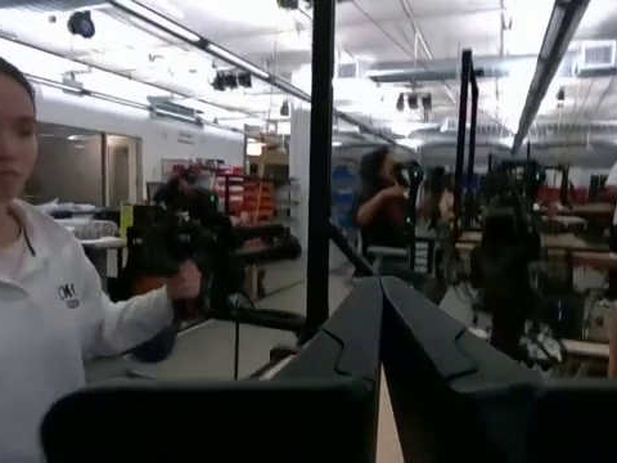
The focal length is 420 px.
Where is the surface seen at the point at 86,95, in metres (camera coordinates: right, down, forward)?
(-2.241, -1.381, 4.392)

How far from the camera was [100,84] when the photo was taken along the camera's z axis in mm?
4468

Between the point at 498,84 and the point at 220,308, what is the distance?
4.042 m

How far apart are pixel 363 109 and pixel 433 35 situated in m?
0.997

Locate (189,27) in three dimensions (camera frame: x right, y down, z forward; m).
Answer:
(-1.091, -1.890, 3.932)

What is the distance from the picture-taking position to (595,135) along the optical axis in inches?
153.30

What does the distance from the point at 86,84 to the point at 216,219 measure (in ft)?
14.055

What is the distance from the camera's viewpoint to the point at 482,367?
0.060 meters

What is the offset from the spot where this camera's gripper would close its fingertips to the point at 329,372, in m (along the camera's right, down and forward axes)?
(-0.016, 0.002, -0.048)

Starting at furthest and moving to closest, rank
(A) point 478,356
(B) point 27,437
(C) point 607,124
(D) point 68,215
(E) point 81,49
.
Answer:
(E) point 81,49 > (C) point 607,124 > (D) point 68,215 > (B) point 27,437 > (A) point 478,356

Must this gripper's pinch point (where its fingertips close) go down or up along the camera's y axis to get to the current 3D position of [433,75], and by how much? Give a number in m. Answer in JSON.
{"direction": "up", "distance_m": 1.641}

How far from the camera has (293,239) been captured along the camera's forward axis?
1196 millimetres

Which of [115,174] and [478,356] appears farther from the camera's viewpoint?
[115,174]

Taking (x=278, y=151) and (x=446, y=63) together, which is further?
(x=278, y=151)

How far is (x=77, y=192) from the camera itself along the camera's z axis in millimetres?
4312

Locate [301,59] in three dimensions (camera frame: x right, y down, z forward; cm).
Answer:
(-6.4, -182.6, 443.7)

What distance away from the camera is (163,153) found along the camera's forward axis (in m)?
4.752

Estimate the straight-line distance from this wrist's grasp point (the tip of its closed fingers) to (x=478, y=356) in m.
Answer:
0.046

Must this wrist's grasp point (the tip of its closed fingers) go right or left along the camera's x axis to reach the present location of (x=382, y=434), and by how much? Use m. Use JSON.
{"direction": "right", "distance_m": 0.069}

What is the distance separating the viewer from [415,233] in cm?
285.9

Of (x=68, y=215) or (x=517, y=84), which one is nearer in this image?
(x=68, y=215)

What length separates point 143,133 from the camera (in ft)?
15.406

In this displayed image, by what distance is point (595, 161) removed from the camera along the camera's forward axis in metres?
3.917

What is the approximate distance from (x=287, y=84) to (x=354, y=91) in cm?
81.9

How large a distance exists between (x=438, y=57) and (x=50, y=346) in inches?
166.25

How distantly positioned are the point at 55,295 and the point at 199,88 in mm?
4369

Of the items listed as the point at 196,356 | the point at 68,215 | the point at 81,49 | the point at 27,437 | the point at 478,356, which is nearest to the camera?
the point at 478,356
